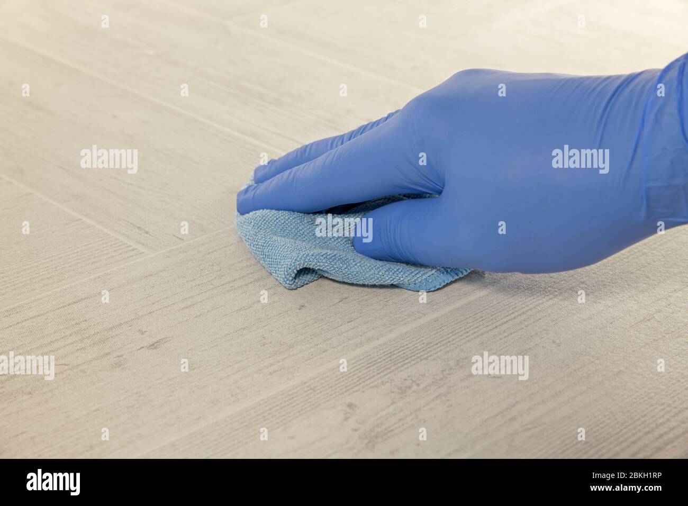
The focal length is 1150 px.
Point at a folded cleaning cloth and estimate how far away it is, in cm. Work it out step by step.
Location: (329, 254)
Endpoints: (238, 230), (467, 273)
Apparent span = √((467 − 238)² + (273 − 230)²) = 233 px
Physical span ≈ 12.5 cm
Depth = focal length × physical span / apparent span = 1150 × 12.5 / 233 = 61.7 cm
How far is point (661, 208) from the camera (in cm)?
53.2
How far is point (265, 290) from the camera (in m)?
0.62
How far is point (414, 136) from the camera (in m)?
0.58
